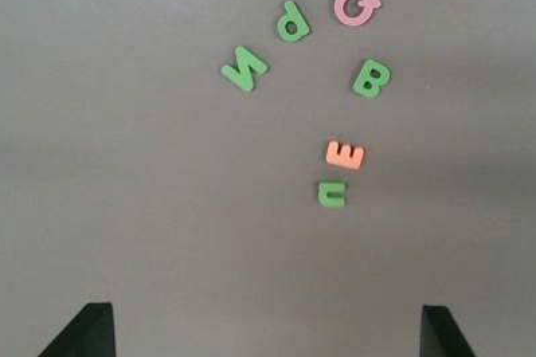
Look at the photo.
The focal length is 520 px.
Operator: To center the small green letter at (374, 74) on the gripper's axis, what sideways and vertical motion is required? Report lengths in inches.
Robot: 3.0 right; 3.6 up
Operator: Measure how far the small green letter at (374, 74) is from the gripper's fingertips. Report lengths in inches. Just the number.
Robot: 12.9
